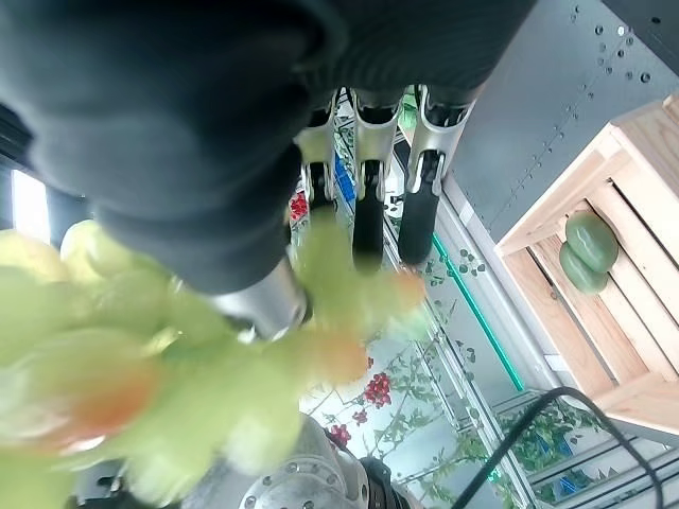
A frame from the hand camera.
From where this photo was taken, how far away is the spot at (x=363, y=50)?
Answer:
about 0.074 meters
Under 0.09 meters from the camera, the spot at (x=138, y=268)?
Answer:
no
